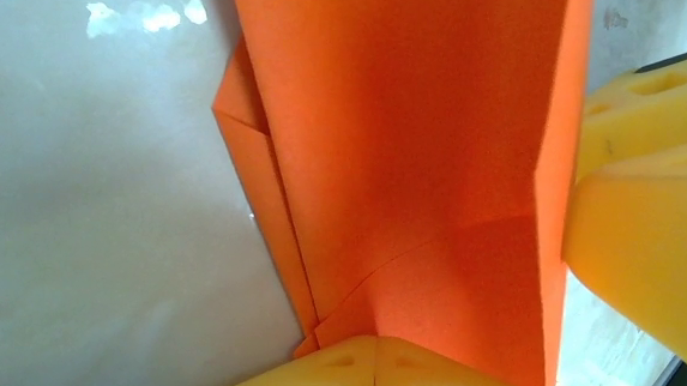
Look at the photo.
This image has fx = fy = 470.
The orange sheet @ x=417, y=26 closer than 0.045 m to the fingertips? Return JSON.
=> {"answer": false}
